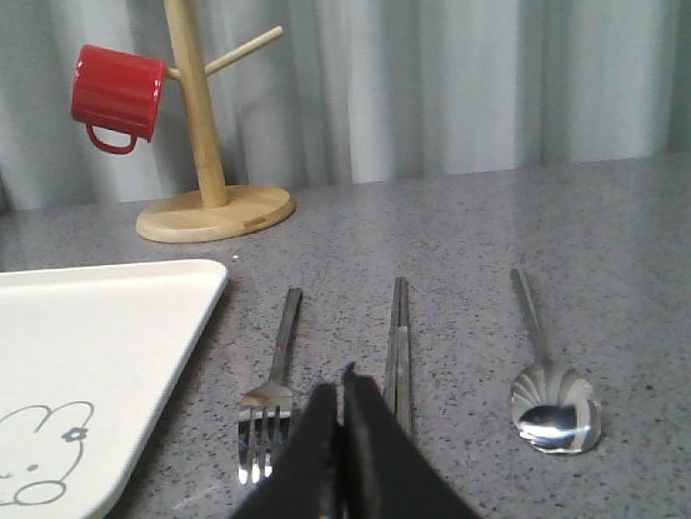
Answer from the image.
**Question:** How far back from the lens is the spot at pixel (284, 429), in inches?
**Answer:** Around 10 inches.

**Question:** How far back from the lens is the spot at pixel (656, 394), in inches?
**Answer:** Around 11 inches.

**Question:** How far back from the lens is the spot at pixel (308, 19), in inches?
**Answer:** Around 24 inches.

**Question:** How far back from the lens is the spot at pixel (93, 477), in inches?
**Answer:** Around 10 inches.

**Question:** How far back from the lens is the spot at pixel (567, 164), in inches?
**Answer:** Around 26 inches.

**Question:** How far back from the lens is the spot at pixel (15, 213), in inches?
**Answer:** Around 26 inches.

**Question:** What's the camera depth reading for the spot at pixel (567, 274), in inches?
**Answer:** It's roughly 16 inches from the lens.

